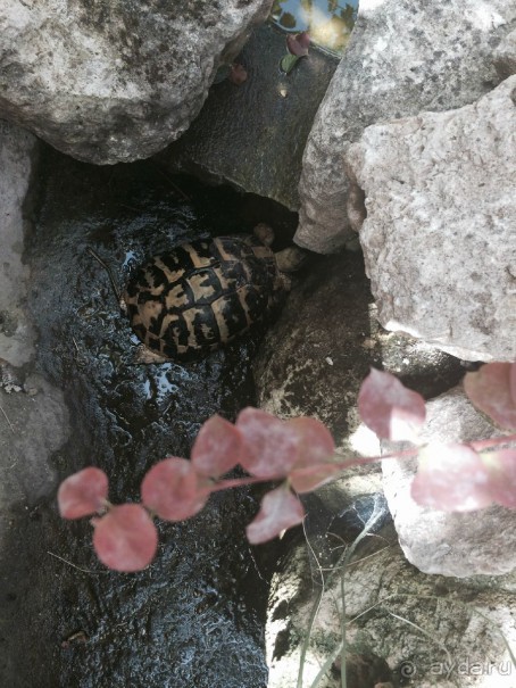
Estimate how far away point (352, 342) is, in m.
1.15
